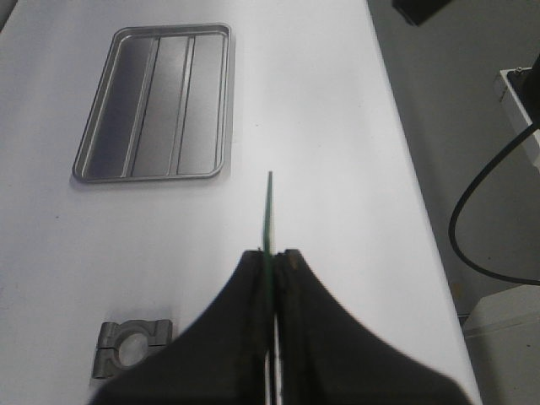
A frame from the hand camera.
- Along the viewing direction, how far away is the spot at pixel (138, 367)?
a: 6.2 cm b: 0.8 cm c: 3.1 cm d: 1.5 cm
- a
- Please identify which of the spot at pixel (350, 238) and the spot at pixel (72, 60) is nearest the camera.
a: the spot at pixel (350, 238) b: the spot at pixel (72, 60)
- a
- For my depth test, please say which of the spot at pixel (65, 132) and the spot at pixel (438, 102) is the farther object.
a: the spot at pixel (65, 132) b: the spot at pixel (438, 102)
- b
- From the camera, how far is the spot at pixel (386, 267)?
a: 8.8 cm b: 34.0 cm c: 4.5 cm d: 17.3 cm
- b
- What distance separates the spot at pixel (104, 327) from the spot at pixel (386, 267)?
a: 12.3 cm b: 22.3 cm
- b
